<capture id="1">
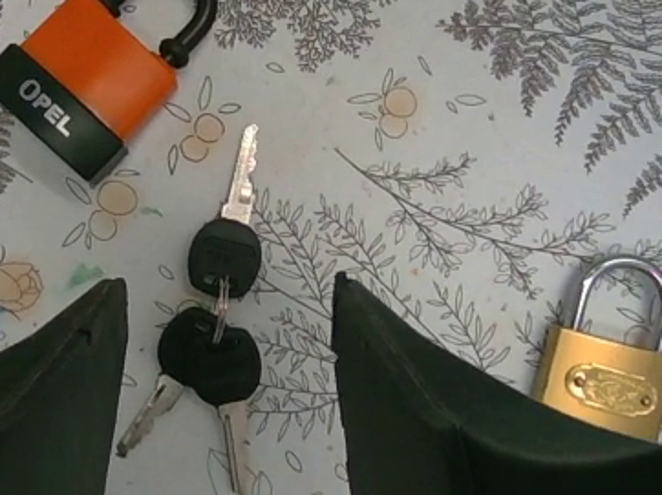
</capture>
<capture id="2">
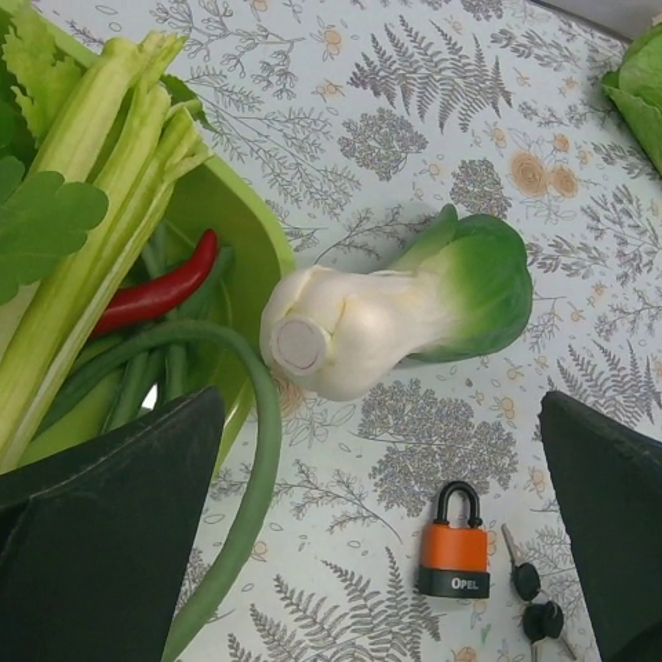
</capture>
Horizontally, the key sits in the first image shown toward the left.
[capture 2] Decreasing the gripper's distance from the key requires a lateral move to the right.
